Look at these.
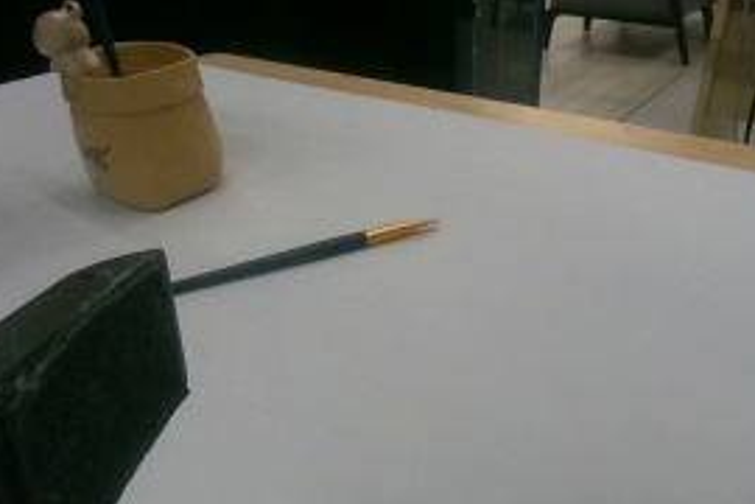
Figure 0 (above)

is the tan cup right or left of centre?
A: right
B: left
B

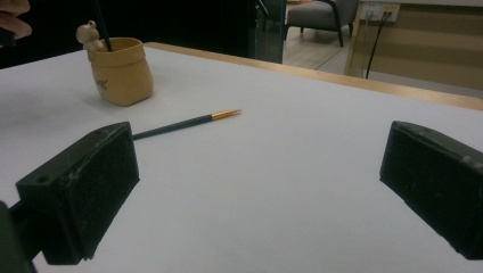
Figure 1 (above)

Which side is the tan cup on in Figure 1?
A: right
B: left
B

